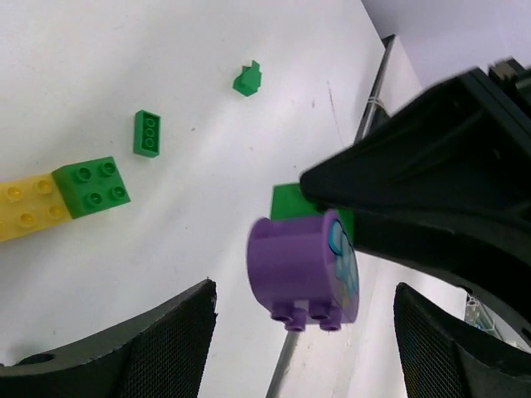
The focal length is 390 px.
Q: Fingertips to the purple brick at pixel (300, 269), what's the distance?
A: 0.9 cm
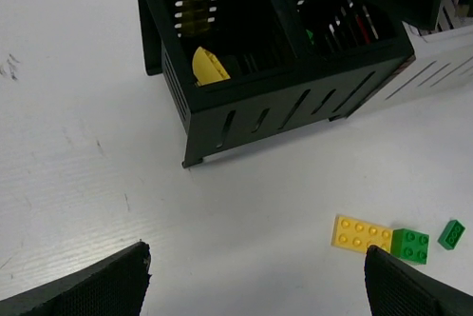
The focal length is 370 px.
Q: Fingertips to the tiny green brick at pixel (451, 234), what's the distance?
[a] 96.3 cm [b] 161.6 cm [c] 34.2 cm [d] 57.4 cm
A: c
